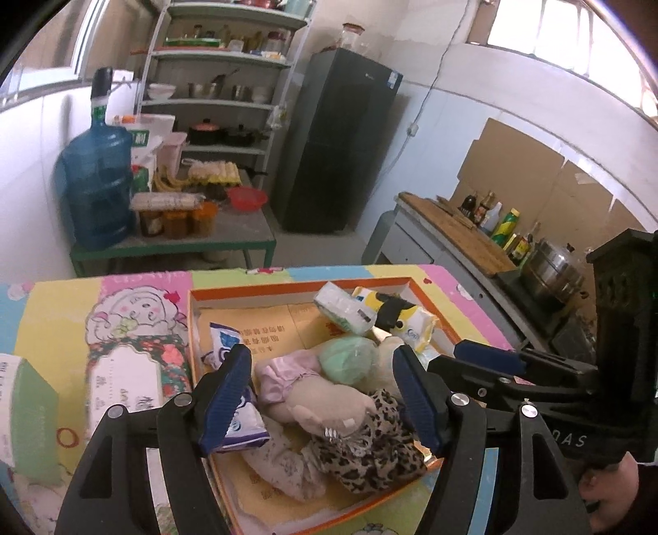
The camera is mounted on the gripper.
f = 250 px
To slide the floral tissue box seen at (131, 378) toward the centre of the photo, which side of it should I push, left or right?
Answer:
left
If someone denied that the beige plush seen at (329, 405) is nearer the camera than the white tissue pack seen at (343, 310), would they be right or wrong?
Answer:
wrong
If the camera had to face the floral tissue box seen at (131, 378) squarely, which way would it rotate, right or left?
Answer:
left
